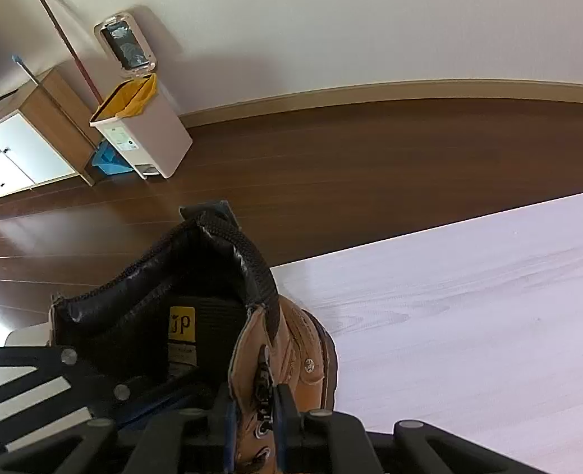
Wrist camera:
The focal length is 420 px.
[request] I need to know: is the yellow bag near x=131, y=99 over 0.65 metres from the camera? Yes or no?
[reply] yes
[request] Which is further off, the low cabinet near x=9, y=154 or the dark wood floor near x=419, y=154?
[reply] Seen from the camera, of the low cabinet near x=9, y=154 and the dark wood floor near x=419, y=154 the further one is the low cabinet.
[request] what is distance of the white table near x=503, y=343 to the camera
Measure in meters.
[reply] From the viewpoint of this photo, the white table near x=503, y=343 is 0.26 metres away.
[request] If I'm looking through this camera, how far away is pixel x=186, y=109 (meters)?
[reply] Pixel x=186, y=109 has a depth from the camera of 1.75 metres.
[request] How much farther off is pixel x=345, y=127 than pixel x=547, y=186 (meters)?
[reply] With pixel x=547, y=186 set to zero depth, pixel x=345, y=127 sits at 0.41 metres.
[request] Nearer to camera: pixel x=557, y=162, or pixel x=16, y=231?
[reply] Depth-wise, of pixel x=557, y=162 and pixel x=16, y=231, the nearer is pixel x=557, y=162.
